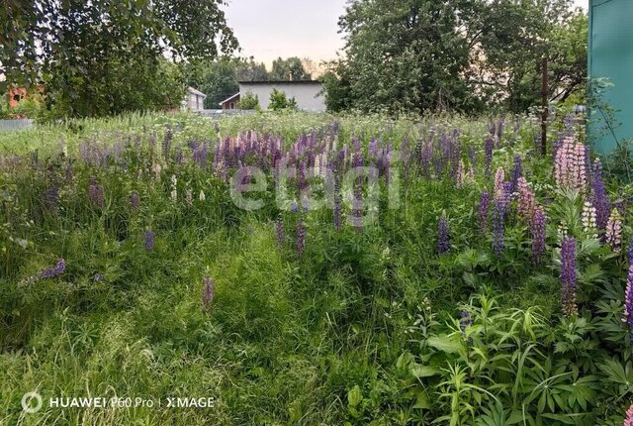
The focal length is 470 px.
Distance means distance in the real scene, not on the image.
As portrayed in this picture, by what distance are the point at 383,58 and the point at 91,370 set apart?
21.4 m

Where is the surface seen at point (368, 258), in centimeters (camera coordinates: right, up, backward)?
(33, -29, -301)

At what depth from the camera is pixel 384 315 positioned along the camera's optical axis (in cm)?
281

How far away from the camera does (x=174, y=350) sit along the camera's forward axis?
103 inches

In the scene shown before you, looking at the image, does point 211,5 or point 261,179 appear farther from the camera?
point 211,5

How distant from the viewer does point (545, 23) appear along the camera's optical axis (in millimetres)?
23094

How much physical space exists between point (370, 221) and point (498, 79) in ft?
72.7

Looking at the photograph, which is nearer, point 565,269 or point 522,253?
point 565,269

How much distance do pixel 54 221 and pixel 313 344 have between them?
8.00ft

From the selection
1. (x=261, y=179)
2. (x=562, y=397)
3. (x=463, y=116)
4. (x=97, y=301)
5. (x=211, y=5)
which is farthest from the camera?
(x=463, y=116)

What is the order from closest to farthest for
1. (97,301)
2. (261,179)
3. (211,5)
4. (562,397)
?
(562,397) < (97,301) < (261,179) < (211,5)

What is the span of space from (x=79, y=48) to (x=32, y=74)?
7.01 ft

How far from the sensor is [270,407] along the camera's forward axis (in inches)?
93.1

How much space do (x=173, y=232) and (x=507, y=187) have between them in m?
2.57

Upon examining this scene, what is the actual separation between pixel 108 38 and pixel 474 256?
4.21 meters

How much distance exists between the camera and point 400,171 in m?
4.39

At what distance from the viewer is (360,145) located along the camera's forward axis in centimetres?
530

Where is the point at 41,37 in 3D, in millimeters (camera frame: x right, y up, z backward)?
(-2093, 1334, -3607)

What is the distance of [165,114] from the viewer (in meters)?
11.7

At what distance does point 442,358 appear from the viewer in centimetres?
237

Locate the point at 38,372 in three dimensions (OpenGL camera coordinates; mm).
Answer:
(-1448, -830, -2469)

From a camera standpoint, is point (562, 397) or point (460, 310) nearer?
point (562, 397)

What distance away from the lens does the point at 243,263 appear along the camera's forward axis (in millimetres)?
3168
